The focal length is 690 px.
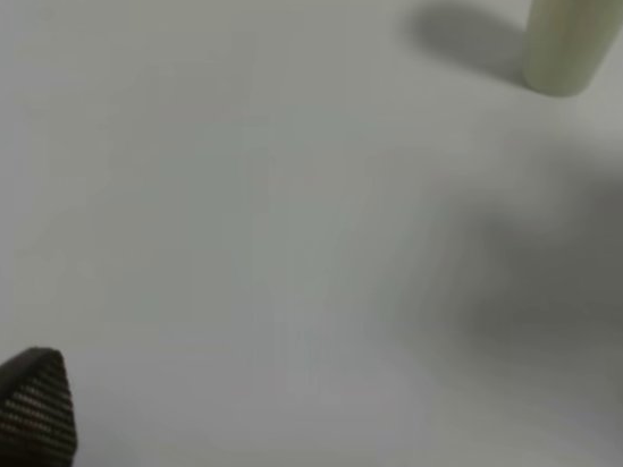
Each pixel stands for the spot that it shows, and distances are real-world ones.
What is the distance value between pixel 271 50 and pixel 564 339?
284 millimetres

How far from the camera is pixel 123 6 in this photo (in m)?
0.535

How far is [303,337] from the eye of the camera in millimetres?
354

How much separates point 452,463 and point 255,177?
0.201m

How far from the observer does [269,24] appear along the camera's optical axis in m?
0.518

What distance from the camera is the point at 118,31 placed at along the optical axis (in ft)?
1.692

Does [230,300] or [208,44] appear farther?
[208,44]

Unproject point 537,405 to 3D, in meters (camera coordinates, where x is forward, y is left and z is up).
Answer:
(0.331, -0.107, -0.081)

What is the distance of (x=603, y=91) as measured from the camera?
0.466 meters

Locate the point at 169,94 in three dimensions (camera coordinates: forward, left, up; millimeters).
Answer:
(471, 97, 95)

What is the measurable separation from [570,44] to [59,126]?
12.73 inches

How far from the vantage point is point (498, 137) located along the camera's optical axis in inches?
17.39

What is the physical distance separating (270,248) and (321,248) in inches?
1.14

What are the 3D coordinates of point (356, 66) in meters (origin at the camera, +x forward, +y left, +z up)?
(0.487, -0.032, 0.118)

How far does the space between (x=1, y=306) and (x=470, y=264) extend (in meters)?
0.252

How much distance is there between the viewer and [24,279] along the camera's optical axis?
0.377 meters

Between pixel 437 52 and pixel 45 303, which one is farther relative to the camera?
pixel 437 52

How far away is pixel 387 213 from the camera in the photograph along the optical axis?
404mm

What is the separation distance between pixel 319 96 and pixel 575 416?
0.838 feet

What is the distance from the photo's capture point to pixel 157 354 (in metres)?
0.349

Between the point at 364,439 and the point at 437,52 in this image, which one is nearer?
the point at 364,439
